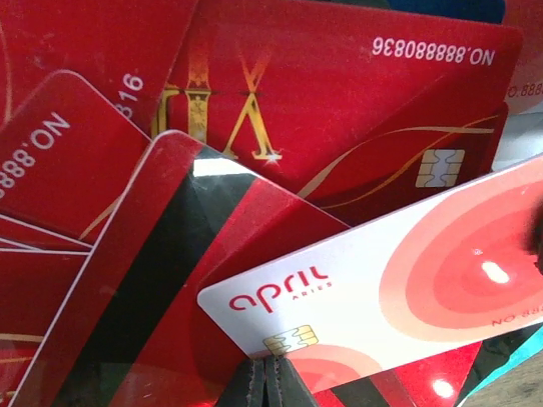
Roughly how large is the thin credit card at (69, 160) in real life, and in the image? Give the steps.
Physical size: about 2.3 cm
Endpoints: (17, 218), (116, 109)
Apparent size = sqrt((116 - 17)^2 + (218 - 109)^2) = 147 px
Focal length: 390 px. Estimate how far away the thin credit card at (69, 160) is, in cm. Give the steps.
Depth = focal length * physical size / apparent size = 390 * 2.3 / 147 = 6.1 cm
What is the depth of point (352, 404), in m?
0.114
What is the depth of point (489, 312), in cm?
9.0
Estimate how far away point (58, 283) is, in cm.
6.4
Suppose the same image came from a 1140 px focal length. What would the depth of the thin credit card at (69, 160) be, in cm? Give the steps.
Depth = focal length * physical size / apparent size = 1140 * 2.3 / 147 = 17.8 cm
